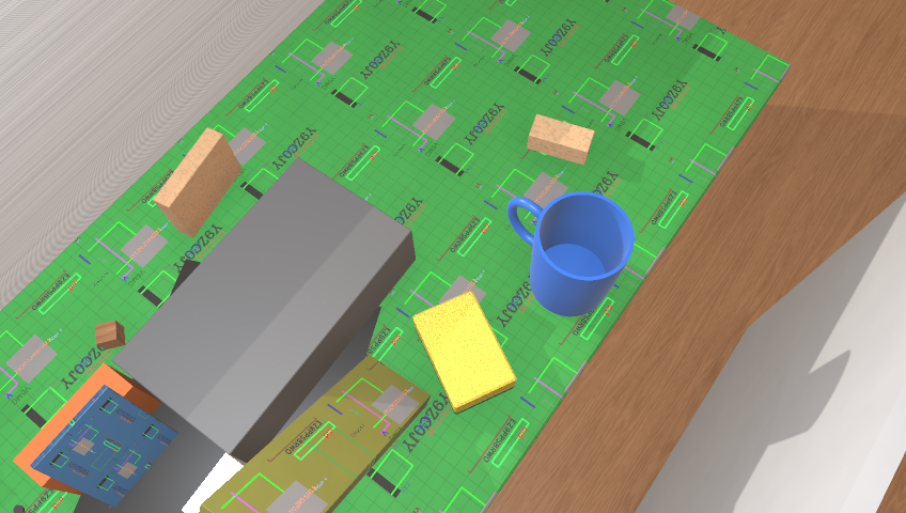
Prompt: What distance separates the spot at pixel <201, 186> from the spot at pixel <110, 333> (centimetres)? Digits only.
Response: 17.0

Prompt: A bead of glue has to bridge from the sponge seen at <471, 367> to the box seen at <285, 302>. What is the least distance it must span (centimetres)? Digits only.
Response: 4.3

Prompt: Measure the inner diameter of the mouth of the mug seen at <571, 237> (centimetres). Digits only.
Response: 8.1

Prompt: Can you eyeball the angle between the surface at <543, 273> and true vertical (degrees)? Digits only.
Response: 1

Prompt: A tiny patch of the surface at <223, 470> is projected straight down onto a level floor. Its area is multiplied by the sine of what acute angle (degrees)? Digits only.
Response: 90

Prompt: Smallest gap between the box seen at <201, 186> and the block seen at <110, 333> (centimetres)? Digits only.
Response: 11.3

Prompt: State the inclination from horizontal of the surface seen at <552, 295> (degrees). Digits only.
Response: 88

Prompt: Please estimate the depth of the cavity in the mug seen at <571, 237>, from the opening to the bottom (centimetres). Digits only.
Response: 10.1

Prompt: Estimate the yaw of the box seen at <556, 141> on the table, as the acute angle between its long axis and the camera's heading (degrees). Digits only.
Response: 69

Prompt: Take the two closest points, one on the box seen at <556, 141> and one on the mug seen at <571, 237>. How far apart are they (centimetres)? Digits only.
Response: 9.7

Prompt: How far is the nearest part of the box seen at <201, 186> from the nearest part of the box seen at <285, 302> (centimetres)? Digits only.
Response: 6.6

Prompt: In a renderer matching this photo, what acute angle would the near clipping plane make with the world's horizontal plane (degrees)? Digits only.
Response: 24

